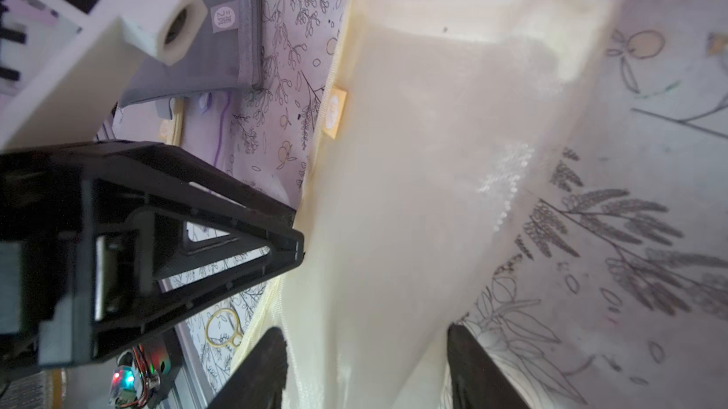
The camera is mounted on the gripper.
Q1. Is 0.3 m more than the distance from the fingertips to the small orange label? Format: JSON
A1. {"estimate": true}

